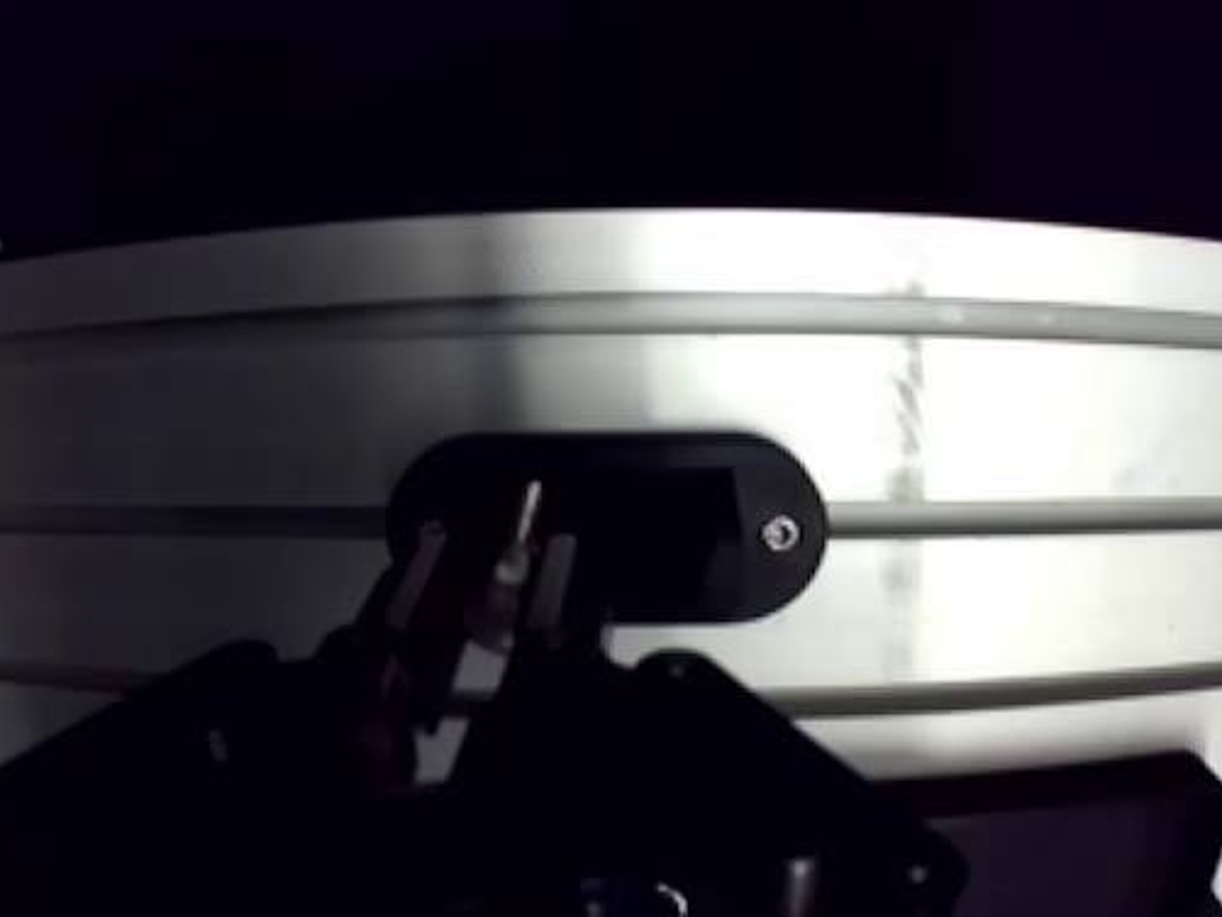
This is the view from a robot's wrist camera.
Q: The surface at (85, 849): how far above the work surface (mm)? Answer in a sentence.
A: Its height is 142 mm.
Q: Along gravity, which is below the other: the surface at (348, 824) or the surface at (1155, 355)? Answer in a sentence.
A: It's the surface at (1155, 355).
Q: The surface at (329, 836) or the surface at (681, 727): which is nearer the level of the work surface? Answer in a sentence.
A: The surface at (681, 727) is lower.
